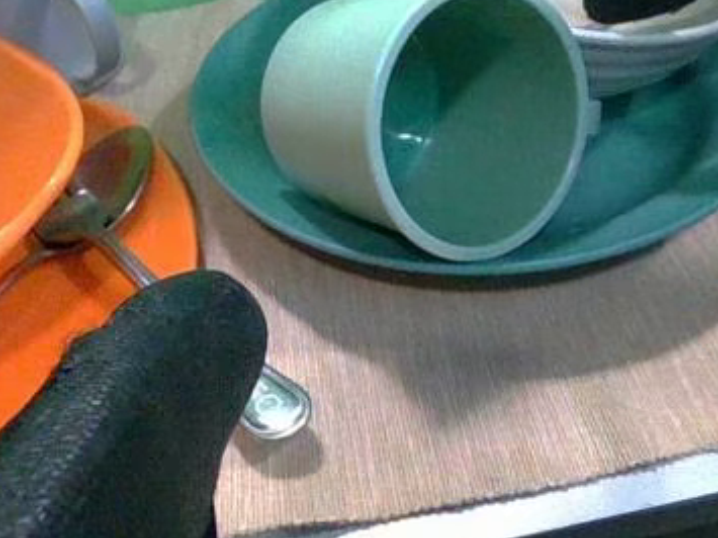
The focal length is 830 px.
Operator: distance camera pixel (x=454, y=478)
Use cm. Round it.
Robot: 22 cm
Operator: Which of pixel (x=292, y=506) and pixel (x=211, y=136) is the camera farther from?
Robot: Pixel (x=211, y=136)
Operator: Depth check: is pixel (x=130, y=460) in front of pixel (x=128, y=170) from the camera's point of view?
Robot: Yes
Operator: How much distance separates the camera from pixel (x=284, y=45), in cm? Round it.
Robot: 26 cm
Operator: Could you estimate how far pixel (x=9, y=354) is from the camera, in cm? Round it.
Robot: 27 cm
